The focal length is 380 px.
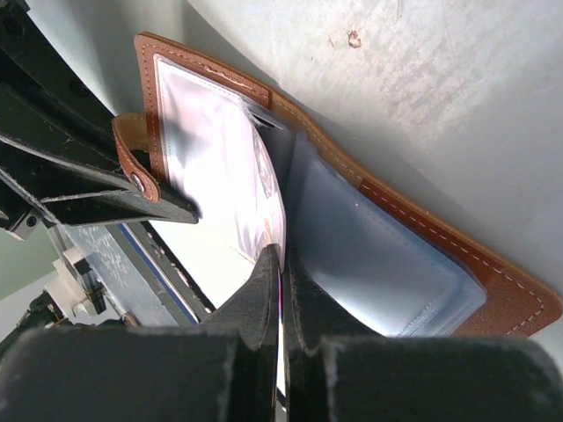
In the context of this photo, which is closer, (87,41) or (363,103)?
(363,103)

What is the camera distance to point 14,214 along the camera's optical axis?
198 mm

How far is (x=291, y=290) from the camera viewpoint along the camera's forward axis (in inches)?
3.87

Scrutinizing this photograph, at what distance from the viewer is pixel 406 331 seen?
13.2 cm

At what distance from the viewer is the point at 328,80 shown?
10.7 cm

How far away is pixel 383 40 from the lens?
89 mm

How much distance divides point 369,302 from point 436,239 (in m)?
0.045

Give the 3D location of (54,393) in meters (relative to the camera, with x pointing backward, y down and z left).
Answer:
(-0.030, 0.014, 0.018)

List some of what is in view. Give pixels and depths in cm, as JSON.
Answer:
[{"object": "white credit card", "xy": [261, 198], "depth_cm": 14.7}]

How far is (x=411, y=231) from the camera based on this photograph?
0.360 feet

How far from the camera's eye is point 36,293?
5.879 ft

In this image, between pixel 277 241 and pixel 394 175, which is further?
pixel 277 241

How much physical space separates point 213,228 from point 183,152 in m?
0.044

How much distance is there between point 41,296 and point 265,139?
3.527ft

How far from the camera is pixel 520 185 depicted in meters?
0.083

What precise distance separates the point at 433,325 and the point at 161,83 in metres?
0.132

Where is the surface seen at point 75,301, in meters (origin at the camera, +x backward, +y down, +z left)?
(-0.968, 0.230, 0.526)

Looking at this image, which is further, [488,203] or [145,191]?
[145,191]
